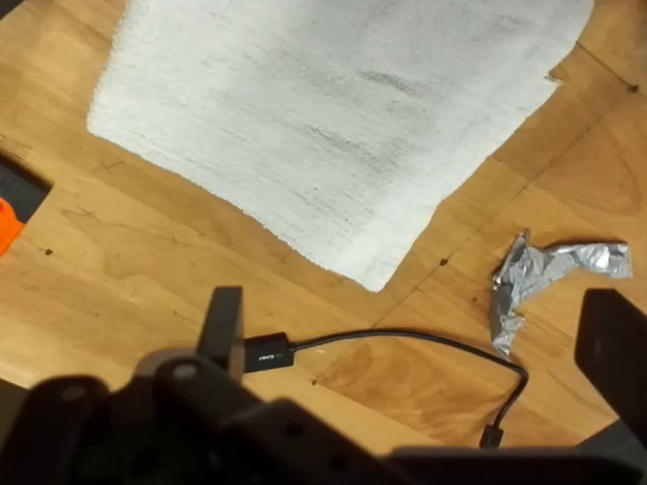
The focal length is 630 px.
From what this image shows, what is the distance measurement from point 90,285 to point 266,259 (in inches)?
5.11

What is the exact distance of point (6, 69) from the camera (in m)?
0.34

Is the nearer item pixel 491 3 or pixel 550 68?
pixel 491 3

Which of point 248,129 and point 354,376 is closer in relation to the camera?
point 248,129

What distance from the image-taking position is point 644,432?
13.4 centimetres

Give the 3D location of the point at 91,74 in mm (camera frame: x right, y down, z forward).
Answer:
(-131, -95, 346)

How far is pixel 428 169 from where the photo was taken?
0.38 meters

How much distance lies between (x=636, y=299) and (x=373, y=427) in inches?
9.09

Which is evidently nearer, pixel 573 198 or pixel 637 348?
pixel 637 348

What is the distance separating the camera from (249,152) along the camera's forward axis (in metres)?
0.37

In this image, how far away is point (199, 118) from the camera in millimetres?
354

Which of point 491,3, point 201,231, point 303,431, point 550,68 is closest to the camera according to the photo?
point 303,431

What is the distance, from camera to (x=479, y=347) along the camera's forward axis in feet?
1.58

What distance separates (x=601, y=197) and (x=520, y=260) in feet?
0.20

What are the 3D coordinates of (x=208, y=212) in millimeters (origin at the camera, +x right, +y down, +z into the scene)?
(-75, -20, 404)

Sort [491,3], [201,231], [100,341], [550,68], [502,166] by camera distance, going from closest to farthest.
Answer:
1. [491,3]
2. [550,68]
3. [502,166]
4. [201,231]
5. [100,341]

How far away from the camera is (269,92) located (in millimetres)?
349

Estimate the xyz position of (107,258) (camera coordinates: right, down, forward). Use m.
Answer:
(-0.149, 0.011, 0.427)

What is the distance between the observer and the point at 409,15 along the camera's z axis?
12.83 inches

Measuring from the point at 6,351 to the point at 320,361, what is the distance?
246mm

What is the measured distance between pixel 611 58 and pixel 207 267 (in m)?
0.28

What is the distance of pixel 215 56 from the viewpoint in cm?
33.1

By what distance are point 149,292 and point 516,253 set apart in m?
0.26
